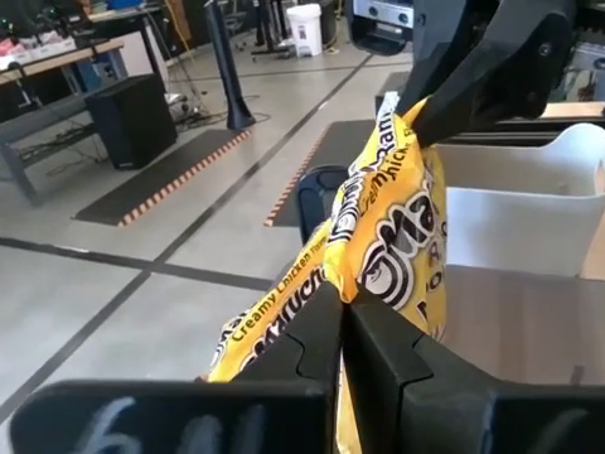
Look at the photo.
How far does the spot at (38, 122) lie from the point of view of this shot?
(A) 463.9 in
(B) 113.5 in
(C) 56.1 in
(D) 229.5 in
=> B
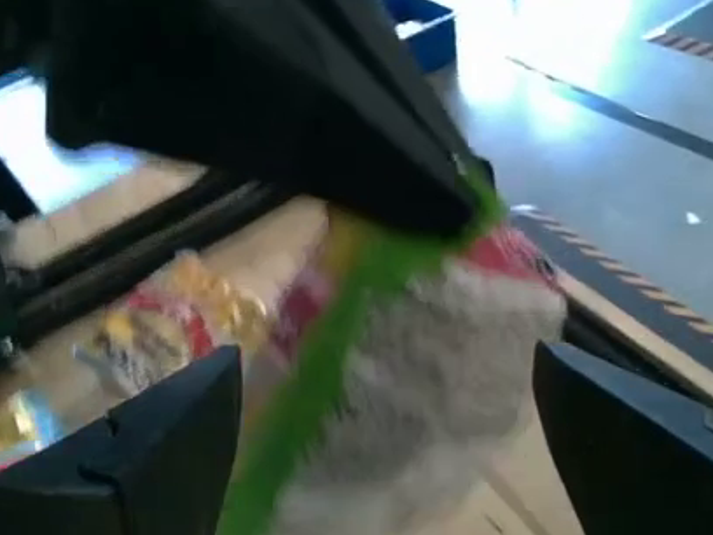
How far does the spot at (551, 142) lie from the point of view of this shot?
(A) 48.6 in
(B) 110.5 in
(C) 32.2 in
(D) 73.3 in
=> D
